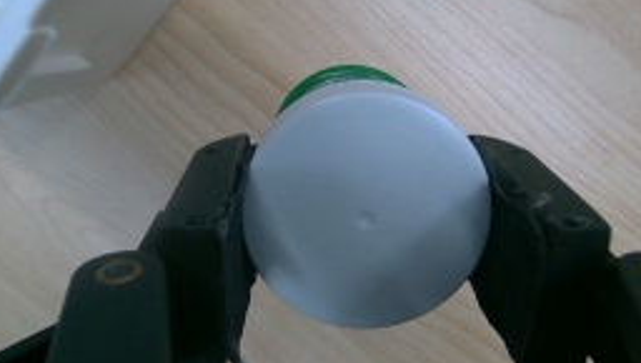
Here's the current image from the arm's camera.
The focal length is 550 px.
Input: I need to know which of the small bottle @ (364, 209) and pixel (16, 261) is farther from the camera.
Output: Pixel (16, 261)
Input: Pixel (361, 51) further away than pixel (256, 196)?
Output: Yep
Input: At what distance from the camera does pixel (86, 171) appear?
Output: 25.0 centimeters
